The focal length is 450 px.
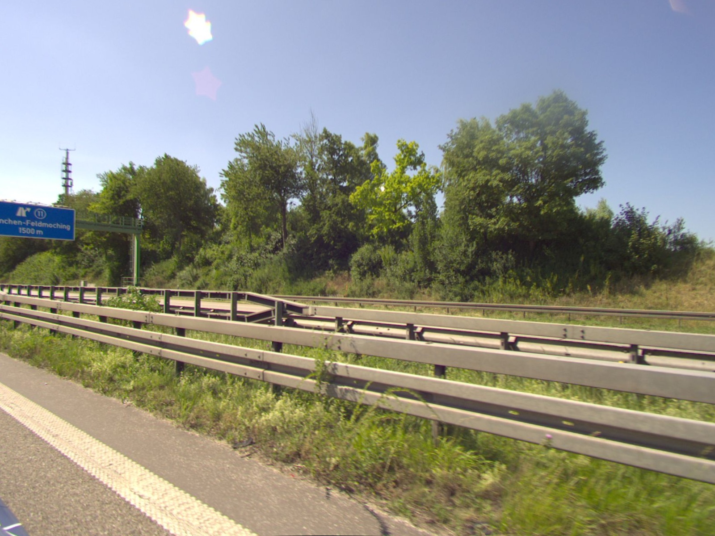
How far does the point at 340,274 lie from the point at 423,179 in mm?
9841

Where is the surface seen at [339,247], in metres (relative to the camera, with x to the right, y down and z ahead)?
(-1.49, -1.60, 35.97)

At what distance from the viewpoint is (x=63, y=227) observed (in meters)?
45.0

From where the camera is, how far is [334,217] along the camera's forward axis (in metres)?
36.5

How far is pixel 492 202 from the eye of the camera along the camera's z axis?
30.3 metres

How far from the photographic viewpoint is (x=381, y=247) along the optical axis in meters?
35.6

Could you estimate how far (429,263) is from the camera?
2992cm

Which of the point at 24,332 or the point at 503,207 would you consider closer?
the point at 24,332

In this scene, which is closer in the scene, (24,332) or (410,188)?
(24,332)

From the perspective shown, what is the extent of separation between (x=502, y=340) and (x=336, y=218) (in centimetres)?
3104

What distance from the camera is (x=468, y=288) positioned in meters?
27.6

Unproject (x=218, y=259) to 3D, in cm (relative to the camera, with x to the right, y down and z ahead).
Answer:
(-1489, -89, 4684)

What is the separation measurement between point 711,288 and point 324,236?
24.4m

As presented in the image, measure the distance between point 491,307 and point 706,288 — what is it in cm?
1036

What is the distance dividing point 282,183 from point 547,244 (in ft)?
73.5

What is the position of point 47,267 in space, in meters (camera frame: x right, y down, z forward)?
(-55.59, 0.00, 76.54)

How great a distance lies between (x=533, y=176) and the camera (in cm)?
2756

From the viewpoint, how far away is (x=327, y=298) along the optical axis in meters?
34.3

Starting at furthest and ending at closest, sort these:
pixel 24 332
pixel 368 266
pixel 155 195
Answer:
1. pixel 155 195
2. pixel 368 266
3. pixel 24 332

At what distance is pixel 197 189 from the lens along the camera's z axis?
5585 centimetres

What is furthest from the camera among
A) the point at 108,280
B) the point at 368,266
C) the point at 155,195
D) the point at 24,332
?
the point at 108,280

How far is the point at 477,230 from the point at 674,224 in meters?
10.9

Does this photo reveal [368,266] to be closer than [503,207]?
No
